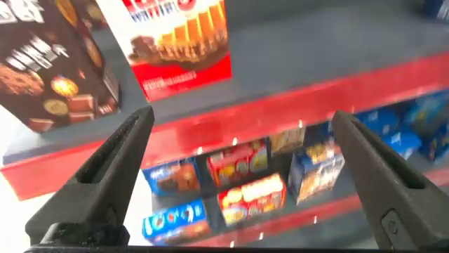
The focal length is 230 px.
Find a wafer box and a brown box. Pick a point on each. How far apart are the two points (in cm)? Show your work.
Wafer box: at (178, 42), depth ≈ 24.3 cm
Brown box: at (52, 63), depth ≈ 23.1 cm
Offset in the image plane ≈ 13.0 cm
Depth offset = 24.3 - 23.1 = 1.2 cm
Straight-line distance = √(offset in the image plane² + depth offset²) = √(13.0² + 1.2²) = 13.1 cm
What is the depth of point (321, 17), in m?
0.366
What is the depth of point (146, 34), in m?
0.230
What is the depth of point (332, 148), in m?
0.467
